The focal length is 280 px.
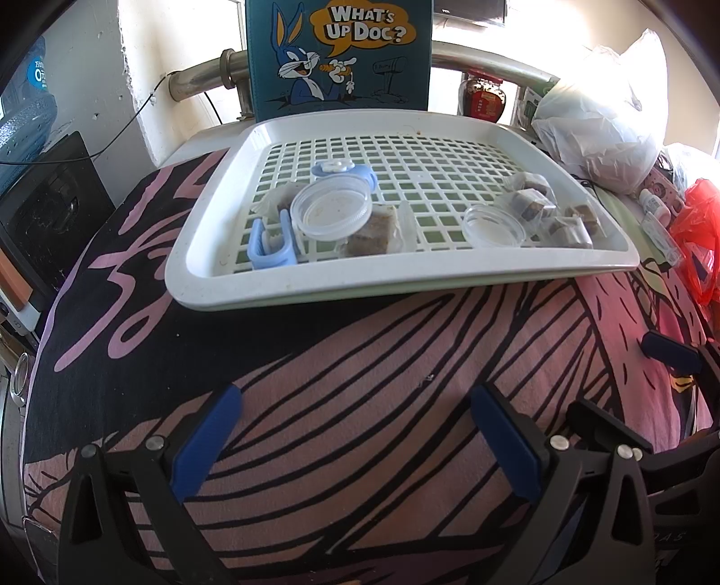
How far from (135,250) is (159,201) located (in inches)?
3.05

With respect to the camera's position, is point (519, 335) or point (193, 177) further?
point (193, 177)

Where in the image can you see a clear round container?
[330,211]

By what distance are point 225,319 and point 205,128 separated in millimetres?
563

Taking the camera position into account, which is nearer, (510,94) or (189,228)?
(189,228)

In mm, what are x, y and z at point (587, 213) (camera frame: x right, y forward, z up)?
(180, 151, 71)

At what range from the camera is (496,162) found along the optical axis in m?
0.23

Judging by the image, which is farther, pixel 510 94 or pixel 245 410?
pixel 510 94

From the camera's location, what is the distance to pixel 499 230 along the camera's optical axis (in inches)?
6.17

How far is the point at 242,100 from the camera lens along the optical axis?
1.196ft

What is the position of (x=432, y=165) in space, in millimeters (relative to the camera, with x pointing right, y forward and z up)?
(68, 218, 123)

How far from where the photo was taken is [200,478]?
0.06m

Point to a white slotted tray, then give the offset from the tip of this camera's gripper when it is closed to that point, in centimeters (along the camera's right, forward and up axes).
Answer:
(314, 293), offset (-1.5, -2.8, 3.9)

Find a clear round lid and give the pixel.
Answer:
(492, 224)

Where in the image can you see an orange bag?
(697, 238)

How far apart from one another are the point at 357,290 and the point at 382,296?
42 millimetres

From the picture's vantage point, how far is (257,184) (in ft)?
0.65

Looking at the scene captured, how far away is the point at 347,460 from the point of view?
0.10 metres

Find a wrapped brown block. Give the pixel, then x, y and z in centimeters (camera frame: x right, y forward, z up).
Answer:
(373, 229), at (0.8, 13.2, 3.7)

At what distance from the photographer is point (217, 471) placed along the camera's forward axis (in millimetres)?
90

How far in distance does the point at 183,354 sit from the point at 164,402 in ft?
0.09

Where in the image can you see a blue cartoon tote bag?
[338, 54]

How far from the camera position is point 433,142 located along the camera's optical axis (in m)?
0.26
